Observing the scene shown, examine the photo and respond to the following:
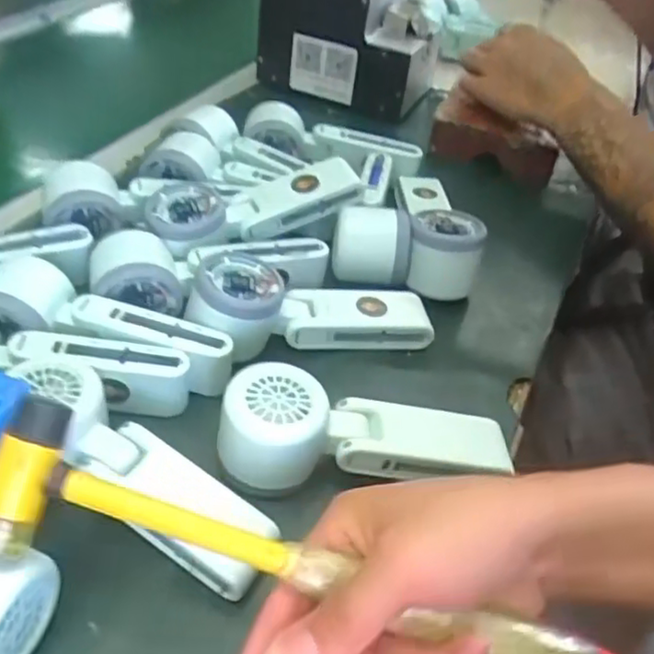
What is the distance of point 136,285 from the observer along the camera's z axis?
432mm

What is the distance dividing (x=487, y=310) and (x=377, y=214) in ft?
0.37

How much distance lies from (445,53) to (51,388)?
78.1 cm

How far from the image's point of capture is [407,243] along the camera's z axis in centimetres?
50.4

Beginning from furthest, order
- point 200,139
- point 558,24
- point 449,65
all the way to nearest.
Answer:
point 558,24 > point 449,65 > point 200,139

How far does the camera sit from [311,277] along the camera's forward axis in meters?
0.49

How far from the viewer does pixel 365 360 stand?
0.47m

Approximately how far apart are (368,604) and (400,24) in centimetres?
68.2

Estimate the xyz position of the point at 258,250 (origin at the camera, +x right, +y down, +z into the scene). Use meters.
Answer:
(-0.050, -0.055, 0.480)

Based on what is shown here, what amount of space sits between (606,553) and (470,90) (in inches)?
21.00

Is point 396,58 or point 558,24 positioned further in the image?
point 558,24

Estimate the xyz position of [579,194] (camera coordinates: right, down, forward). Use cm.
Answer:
(25.7, -13.5, 69.4)

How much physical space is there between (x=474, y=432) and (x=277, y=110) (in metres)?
0.37

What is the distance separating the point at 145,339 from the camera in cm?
40.3

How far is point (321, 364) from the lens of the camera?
0.46 metres

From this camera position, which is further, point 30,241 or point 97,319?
point 30,241

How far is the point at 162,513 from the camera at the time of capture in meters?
0.28

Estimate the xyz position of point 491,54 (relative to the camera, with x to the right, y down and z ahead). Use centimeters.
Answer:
(16.1, -26.7, 66.2)

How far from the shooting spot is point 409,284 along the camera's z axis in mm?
522

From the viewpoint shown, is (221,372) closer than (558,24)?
Yes

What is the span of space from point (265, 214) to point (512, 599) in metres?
0.32

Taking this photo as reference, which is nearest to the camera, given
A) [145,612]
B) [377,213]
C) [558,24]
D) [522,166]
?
[145,612]

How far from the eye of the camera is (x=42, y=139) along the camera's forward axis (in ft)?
6.64
